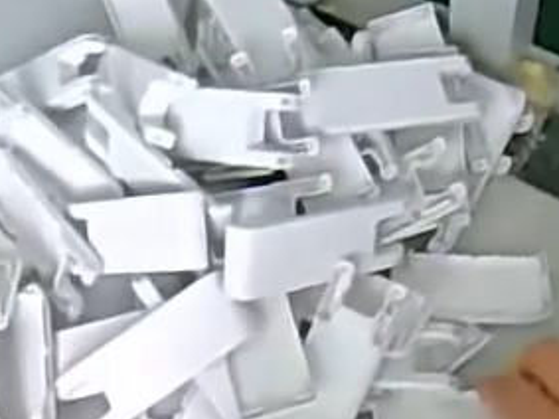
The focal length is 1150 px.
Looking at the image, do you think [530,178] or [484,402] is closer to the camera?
[484,402]

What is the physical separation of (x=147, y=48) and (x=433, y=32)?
16.4 centimetres

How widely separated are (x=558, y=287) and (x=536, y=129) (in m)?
0.107

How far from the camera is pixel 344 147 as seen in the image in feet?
1.988

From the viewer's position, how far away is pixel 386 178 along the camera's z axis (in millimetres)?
599

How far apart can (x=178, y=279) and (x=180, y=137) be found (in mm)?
74

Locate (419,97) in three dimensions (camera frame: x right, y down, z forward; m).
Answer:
(0.076, -0.061, 0.621)

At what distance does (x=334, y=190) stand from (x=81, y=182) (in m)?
0.142

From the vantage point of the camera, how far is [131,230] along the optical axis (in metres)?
0.604

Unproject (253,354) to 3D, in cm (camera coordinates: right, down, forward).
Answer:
(-1.2, 7.0, 56.4)

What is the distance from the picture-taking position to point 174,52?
2.138ft

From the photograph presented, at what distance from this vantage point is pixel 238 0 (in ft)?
2.156

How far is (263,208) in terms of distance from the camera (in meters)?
0.608

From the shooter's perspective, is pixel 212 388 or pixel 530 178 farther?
pixel 530 178

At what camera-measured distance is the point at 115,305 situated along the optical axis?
24.99 inches

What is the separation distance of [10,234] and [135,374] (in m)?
0.126

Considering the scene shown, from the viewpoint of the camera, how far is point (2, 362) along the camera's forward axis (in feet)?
1.973

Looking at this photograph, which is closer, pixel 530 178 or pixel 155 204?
pixel 155 204

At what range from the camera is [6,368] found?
600mm

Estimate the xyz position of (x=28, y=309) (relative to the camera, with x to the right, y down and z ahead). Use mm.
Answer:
(-129, 51, 610)

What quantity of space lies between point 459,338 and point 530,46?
0.200 m
